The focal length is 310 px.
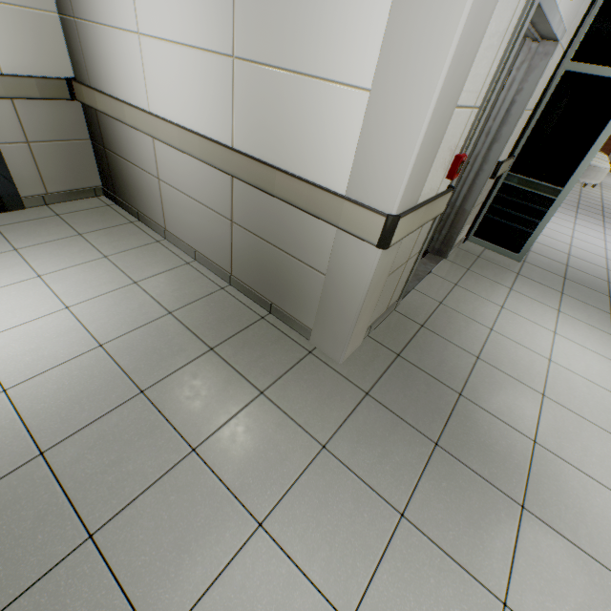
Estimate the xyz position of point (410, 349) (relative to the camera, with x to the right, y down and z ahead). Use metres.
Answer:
(0.85, 0.36, 2.47)

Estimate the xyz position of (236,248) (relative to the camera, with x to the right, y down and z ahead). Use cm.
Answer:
(-56, -46, 248)

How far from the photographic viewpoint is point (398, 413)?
1.99 meters

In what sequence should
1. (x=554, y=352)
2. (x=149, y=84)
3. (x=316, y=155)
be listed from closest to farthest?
(x=316, y=155), (x=149, y=84), (x=554, y=352)

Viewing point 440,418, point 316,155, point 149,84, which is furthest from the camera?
point 149,84

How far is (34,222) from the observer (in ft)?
9.84

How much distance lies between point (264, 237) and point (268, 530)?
5.68ft

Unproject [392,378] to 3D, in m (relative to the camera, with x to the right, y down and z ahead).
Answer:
(0.63, 0.53, 2.21)

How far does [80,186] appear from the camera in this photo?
3463mm

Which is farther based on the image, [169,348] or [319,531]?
[169,348]

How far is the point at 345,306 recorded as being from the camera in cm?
197

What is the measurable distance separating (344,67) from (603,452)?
2.80 meters

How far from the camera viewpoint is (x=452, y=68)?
1.18 meters

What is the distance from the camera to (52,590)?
1.15 metres

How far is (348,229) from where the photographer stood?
168 centimetres

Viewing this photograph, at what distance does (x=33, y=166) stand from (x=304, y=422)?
3649mm

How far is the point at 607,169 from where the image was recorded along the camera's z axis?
860cm

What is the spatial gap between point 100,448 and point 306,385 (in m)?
1.18

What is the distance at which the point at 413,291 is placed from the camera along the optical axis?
315cm

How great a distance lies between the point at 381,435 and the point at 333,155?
1631mm

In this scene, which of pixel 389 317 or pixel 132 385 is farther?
pixel 389 317

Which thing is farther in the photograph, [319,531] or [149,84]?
[149,84]

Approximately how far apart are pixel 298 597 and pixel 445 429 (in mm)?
1236
